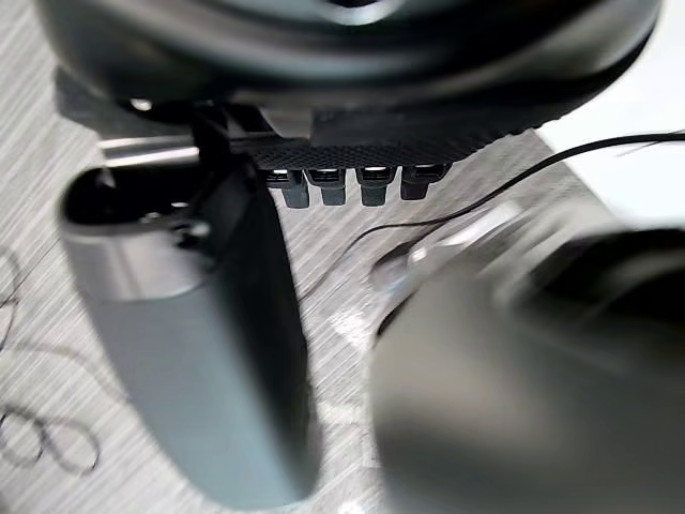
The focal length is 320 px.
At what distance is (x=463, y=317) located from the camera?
0.071 m

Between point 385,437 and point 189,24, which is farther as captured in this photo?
point 385,437

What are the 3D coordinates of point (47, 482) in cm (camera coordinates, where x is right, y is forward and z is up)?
(-66.0, 68.4, -48.3)

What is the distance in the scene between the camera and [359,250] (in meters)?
0.595

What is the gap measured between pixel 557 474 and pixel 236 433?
55 millimetres

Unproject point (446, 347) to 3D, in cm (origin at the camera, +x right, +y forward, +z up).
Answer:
(2.1, 6.8, -1.8)

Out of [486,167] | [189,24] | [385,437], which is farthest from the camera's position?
[486,167]

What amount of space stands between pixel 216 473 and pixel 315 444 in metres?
0.024

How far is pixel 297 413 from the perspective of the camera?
0.070 m

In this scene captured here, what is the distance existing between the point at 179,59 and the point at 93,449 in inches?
35.74

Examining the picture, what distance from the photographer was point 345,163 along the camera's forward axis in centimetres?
9.2

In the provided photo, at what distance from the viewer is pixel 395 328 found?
86 millimetres

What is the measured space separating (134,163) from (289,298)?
0.036 meters

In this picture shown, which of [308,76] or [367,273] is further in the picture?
[367,273]

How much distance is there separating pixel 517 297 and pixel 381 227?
0.524 m

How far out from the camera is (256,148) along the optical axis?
82mm

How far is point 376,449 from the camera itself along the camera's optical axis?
0.216 feet

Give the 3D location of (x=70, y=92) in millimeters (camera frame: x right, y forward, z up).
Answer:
(-42, 47, 25)

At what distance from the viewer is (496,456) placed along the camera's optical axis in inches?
1.97

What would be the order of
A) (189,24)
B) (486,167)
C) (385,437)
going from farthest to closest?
(486,167)
(385,437)
(189,24)

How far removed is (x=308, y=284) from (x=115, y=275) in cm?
56.3

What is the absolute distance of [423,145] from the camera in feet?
0.247

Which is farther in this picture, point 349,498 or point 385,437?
point 349,498
